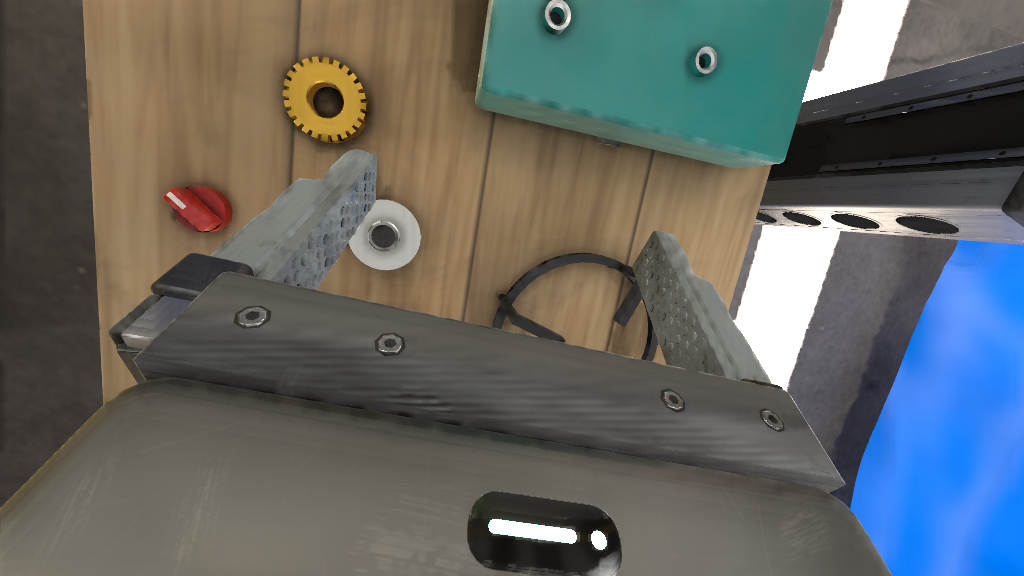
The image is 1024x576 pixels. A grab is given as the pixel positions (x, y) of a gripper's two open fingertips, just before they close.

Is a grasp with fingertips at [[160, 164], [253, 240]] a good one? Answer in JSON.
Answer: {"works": true}

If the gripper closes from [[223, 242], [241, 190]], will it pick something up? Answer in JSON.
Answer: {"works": false, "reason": "slips"}

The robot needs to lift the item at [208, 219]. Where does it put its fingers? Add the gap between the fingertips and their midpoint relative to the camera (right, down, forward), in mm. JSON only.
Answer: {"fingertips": [[179, 171], [238, 237]], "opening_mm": 62, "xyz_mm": [-243, -66, 297]}

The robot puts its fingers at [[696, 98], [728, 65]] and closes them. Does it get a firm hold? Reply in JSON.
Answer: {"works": false, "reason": "misses"}

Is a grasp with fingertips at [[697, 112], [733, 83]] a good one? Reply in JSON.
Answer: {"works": false, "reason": "misses"}

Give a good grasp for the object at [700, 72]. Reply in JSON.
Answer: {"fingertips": [[692, 36], [707, 91]]}

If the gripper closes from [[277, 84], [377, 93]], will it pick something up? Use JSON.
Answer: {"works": true}

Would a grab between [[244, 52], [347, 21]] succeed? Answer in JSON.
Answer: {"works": false, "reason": "misses"}

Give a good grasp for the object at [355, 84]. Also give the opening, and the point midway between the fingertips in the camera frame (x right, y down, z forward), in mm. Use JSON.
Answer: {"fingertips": [[297, 141], [362, 64]], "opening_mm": 81, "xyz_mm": [-147, -149, 299]}

